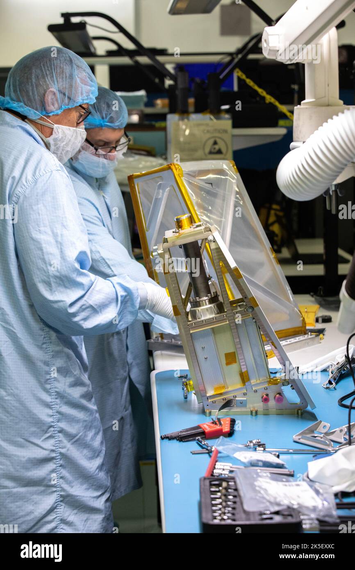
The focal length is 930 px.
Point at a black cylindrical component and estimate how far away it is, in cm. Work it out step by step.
Location: (200, 271)
Edges: (190, 242), (203, 296)
Apparent size = √((203 − 190)² + (296 − 242)²) = 56 px
True size ≈ 13.1 cm
Distance = focal length × true size / apparent size = 930 × 13.1 / 56 = 217.6 cm
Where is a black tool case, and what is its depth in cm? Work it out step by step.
Location: (238, 511)
Edges: (200, 498), (301, 531)
Apparent size = √((301 − 200)² + (531 − 498)²) = 106 px
True size ≈ 19.0 cm
Distance = focal length × true size / apparent size = 930 × 19.0 / 106 = 166.7 cm
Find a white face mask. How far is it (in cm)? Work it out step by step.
Location: (64, 140)
Edges: (32, 119), (78, 148)
Apparent size = √((78 − 32)² + (148 − 119)²) = 54 px
True size ≈ 13.3 cm
Distance = focal length × true size / apparent size = 930 × 13.3 / 54 = 229.1 cm
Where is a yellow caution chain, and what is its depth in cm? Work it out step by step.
Location: (264, 93)
Edges: (235, 69), (293, 118)
Apparent size = √((293 − 235)² + (118 − 69)²) = 76 px
True size ≈ 33.3 cm
Distance = focal length × true size / apparent size = 930 × 33.3 / 76 = 407.5 cm
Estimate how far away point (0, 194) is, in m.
2.046
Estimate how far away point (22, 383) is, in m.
2.093
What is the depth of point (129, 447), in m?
2.765
